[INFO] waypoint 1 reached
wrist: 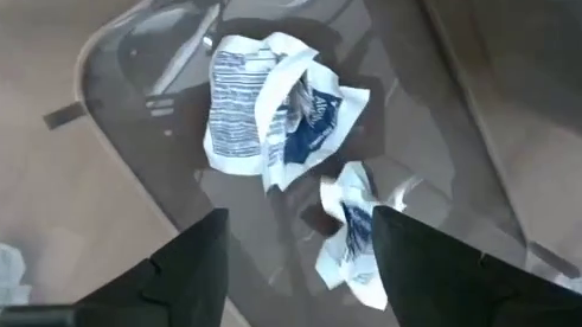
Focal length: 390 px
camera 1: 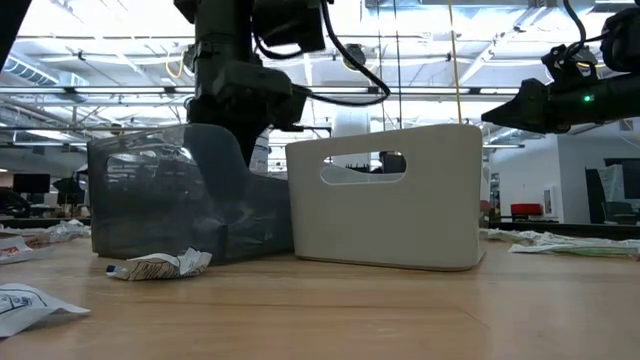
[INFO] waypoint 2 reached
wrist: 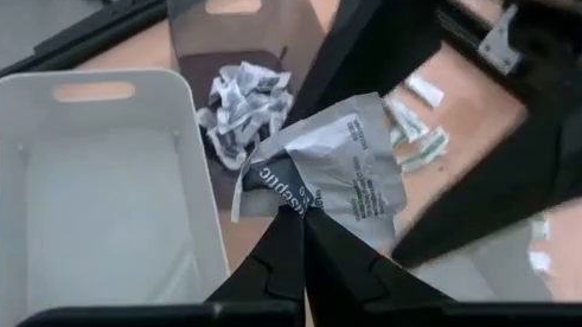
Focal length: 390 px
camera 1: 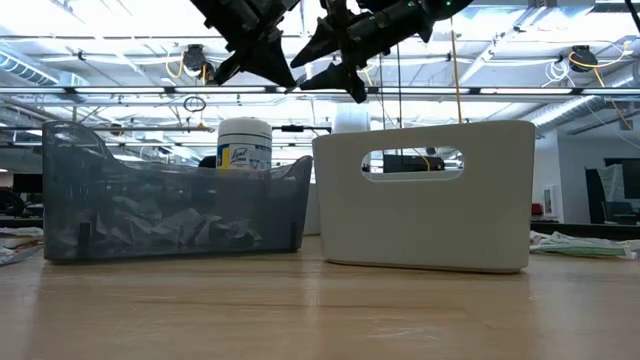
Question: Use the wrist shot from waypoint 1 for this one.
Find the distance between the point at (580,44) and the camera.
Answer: approximately 98 mm

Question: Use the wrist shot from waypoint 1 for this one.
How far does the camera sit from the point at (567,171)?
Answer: approximately 161 mm

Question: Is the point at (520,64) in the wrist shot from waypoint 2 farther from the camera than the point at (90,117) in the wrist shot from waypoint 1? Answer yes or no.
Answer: yes

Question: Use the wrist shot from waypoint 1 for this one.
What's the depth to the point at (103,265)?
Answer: approximately 150 mm

